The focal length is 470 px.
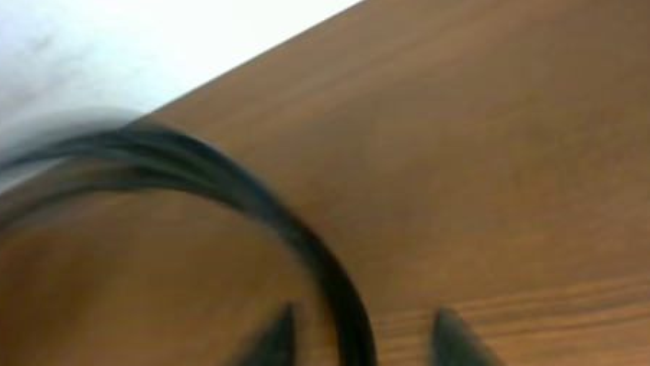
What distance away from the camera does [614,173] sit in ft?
1.053

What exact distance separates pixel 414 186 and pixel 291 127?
18.8 cm

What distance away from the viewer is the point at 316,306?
42.6cm

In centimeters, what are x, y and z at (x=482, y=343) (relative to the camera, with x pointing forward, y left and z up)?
(32.9, -11.2, -11.4)

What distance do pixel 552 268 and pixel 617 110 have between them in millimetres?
134

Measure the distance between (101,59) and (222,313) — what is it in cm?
39.7

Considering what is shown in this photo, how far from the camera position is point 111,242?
66.0 cm

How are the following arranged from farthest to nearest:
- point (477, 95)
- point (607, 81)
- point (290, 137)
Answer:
point (290, 137) > point (477, 95) > point (607, 81)

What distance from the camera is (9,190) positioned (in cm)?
93.9

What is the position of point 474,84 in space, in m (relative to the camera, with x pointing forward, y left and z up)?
(0.423, -0.140, 0.092)

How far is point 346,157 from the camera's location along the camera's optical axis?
1.565 ft

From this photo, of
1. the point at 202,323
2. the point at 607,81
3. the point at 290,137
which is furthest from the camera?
the point at 290,137

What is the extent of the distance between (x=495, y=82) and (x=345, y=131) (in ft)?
0.528

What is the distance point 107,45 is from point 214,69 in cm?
13.7

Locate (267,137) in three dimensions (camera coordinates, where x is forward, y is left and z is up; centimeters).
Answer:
(56.4, 6.7, 5.5)

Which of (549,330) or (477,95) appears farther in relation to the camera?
(477,95)

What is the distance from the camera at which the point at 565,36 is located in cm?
38.8

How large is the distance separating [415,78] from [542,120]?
0.465ft

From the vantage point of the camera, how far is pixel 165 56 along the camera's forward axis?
0.650 metres

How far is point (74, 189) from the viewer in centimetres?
78.9

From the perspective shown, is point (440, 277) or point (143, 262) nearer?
point (440, 277)

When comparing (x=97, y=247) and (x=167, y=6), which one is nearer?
(x=167, y=6)

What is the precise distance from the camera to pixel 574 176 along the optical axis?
337 mm
